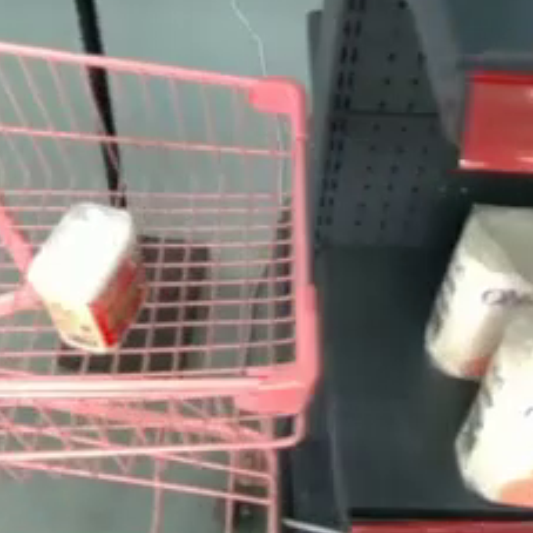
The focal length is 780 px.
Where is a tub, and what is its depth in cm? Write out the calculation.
Position in the image: (85, 273)
Edges: (42, 242), (139, 304)
Apparent size = √((139 − 42)² + (304 − 242)²) = 115 px
True size ≈ 9.2 cm
Distance from the camera = focal length × true size ÷ apparent size = 780 × 9.2 ÷ 115 = 62.4 cm
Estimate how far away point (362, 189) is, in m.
0.753
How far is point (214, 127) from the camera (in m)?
1.649
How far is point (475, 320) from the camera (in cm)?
62.5
